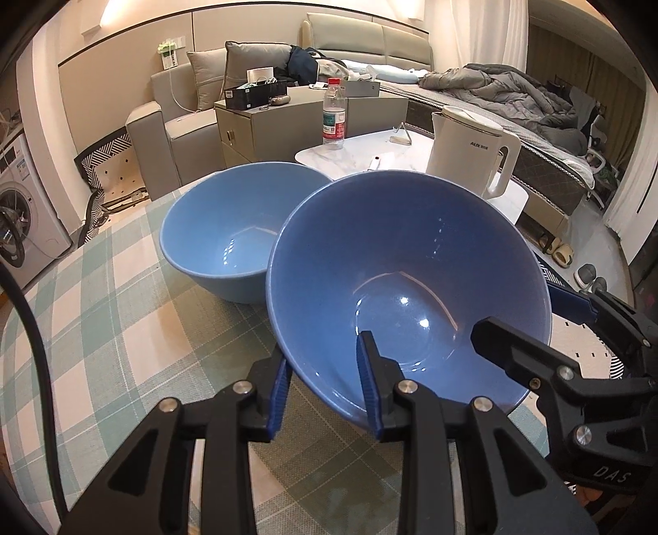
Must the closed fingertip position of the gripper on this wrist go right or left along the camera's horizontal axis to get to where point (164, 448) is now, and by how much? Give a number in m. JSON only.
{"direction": "left", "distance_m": 0.043}

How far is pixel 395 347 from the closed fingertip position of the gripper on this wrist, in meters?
0.07

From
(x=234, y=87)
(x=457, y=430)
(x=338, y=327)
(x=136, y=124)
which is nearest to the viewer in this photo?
(x=457, y=430)

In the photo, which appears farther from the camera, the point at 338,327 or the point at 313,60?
the point at 313,60

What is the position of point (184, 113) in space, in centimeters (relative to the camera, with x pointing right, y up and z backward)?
(-97.8, 109.3, -126.7)

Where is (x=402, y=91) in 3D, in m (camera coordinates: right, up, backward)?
(0.469, 1.130, -1.225)

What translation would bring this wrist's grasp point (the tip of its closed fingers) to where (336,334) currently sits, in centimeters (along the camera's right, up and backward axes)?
(0.6, -0.3, -2.4)

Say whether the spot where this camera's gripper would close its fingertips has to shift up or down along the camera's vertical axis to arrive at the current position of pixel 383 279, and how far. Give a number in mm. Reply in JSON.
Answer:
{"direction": "up", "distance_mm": 30}

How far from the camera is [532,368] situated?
0.07 meters

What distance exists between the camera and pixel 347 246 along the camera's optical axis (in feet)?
0.57

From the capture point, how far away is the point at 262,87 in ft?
1.98

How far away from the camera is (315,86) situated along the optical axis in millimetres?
900

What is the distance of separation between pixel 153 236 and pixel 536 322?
447mm

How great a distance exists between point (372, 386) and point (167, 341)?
22.0 cm

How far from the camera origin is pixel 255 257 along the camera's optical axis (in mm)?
266

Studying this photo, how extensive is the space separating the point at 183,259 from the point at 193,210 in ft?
0.22

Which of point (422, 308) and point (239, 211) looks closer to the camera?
point (422, 308)

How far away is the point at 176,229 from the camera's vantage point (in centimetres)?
20.4

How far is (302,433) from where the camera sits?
0.547ft

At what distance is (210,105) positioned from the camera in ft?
4.06

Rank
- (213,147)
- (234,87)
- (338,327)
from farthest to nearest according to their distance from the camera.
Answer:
1. (213,147)
2. (234,87)
3. (338,327)

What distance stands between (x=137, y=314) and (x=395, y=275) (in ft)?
0.91

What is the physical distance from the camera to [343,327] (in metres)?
0.16

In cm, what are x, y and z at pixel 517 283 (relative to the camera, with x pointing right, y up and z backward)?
(13.1, -0.7, -13.7)

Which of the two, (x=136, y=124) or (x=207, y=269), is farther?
(x=136, y=124)

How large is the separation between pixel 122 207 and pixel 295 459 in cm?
169.4

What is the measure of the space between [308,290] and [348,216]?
60 millimetres
